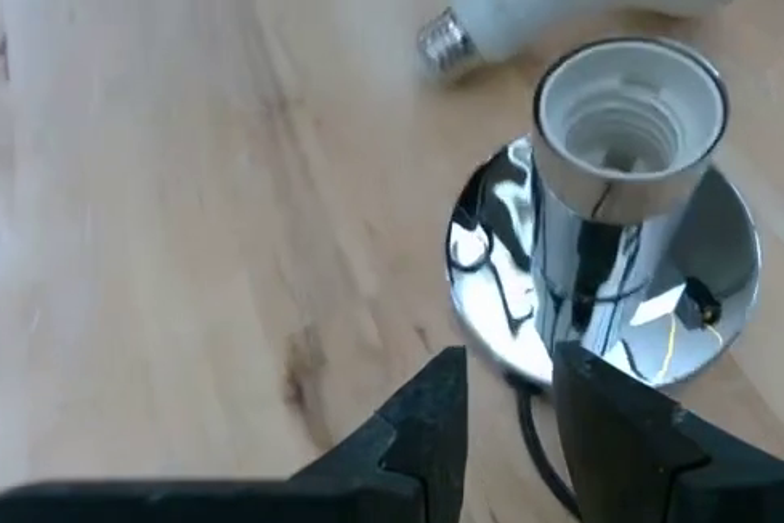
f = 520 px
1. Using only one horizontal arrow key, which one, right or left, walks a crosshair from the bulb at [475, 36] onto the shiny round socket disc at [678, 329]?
right
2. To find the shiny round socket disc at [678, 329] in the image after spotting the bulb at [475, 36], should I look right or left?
right
